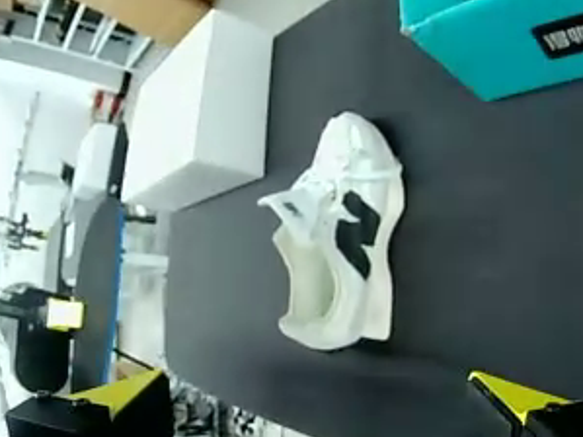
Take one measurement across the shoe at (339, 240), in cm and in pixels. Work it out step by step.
Actual size ≈ 26.0 cm
Endpoints: (322, 133), (355, 341)
Size in pixels = √((355 − 322)² + (341 − 133)²) = 211 px
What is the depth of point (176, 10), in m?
3.06
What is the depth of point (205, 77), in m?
0.64
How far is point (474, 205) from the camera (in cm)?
41.5
